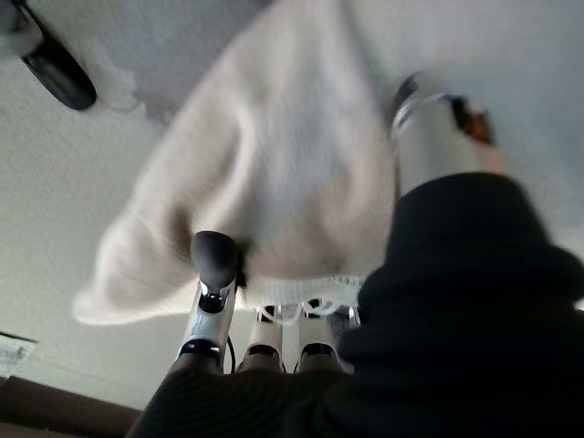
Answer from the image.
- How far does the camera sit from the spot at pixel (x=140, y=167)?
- Seen from the camera, the spot at pixel (x=140, y=167) lies at a depth of 61.3 centimetres.
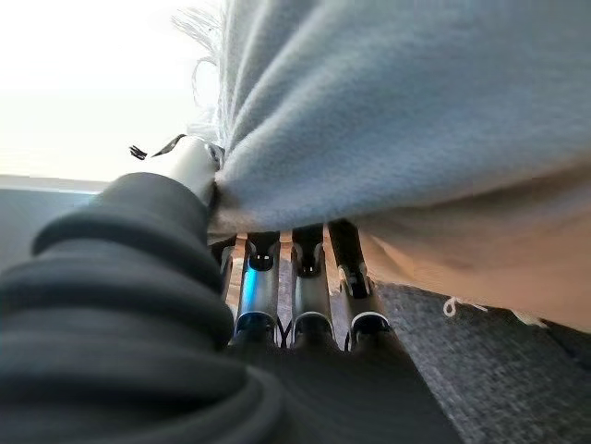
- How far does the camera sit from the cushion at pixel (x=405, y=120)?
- Seen from the camera, the cushion at pixel (x=405, y=120) lies at a depth of 6.7 centimetres.
